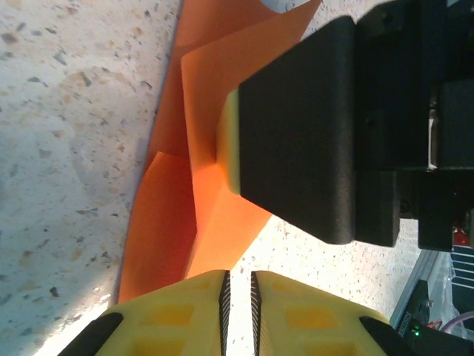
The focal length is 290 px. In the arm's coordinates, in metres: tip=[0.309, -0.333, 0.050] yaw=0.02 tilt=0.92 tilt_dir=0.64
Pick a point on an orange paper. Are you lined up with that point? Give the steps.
Orange paper: at (191, 228)
Spot straight below the gripper: (174, 260)
Gap right in the image ≈ 0.008 m
Gap up in the image ≈ 0.012 m
Image right, in the arm's axes = (cos(yaw), sin(yaw)) = (cos(0.02), sin(0.02)) = (1.000, 0.020)
Image up, in the arm's axes = (-sin(yaw), cos(yaw)) = (-0.020, 1.000)
Move = gap right × image right + gap up × image up = 0.008 × (1.000, 0.020) + 0.012 × (-0.020, 1.000) = (0.008, 0.012) m
Goal = tip + move = (0.309, -0.333) + (0.008, 0.012) = (0.317, -0.321) m
Distance to move = √(0.008² + 0.012²) = 0.014 m
Lined up (within 0.02 m)? 0.014 < 0.02, so yes
